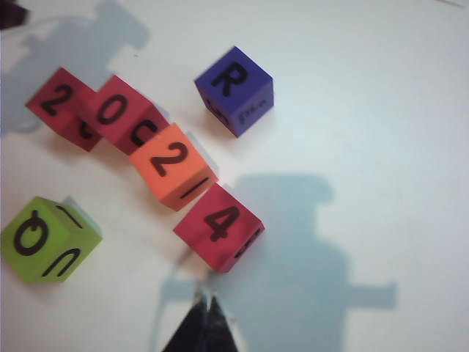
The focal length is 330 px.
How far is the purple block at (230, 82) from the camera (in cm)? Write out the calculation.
Physical size ≈ 6.7 cm
Opposite edges: (213, 64), (261, 116)
Apparent size = √((261 - 213)² + (116 - 64)²) = 71 px
Distance from the camera = focal length × physical size / apparent size = 330 × 6.7 / 71 = 31.1 cm
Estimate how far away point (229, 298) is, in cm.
28.9
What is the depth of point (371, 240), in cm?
28.8
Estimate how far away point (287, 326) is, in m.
0.28
